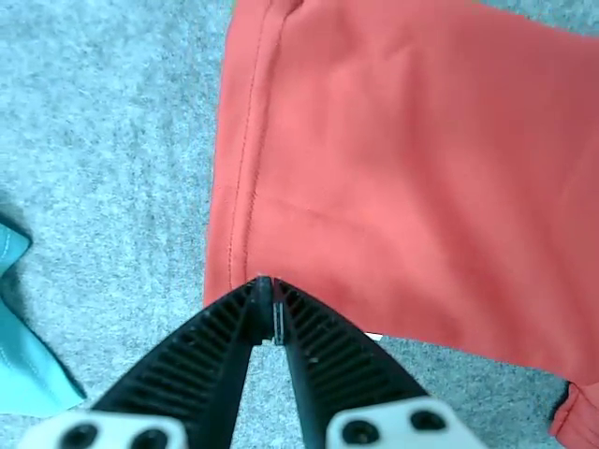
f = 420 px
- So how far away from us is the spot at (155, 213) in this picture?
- 0.193 metres
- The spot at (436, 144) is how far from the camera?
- 0.167 metres
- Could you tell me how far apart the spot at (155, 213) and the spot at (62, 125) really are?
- 0.052 metres
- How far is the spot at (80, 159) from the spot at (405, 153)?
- 0.137 metres
